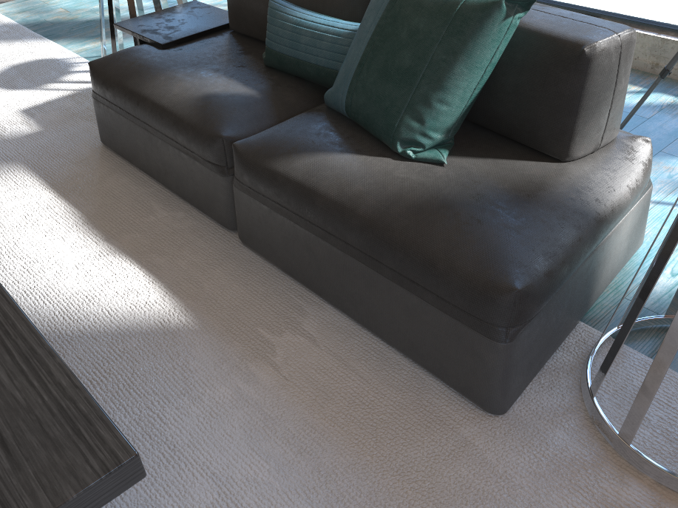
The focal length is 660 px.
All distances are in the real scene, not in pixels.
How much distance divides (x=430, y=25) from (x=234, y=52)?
3.47ft

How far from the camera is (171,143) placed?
7.32 feet

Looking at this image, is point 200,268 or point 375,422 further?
point 200,268

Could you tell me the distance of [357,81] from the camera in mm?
1823

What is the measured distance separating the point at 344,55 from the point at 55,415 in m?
1.34

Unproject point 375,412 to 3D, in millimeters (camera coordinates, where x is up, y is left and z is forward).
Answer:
(-375, -86, 1557)

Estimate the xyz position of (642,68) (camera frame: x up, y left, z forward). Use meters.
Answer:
(0.87, -1.42, 3.08)

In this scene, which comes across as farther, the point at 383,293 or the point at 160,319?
the point at 160,319

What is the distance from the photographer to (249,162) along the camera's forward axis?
190cm

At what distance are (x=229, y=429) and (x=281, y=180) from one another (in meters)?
0.68

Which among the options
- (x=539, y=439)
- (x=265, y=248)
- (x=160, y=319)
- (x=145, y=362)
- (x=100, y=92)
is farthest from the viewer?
(x=100, y=92)

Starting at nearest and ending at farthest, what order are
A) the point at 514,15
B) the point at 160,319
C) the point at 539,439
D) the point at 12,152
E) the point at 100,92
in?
the point at 539,439, the point at 514,15, the point at 160,319, the point at 100,92, the point at 12,152

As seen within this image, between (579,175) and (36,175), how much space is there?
202 centimetres

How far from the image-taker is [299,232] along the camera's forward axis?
1.83m

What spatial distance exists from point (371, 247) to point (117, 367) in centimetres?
73

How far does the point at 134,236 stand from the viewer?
7.19 feet

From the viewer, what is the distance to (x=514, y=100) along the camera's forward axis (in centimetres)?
175

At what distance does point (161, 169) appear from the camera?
2.38 metres

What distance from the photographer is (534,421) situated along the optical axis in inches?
59.9

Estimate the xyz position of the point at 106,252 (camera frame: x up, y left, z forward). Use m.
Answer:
(0.00, 0.76, 2.12)

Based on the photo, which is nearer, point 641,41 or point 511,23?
point 511,23

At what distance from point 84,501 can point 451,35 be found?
51.3 inches

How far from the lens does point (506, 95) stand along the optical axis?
1763 millimetres
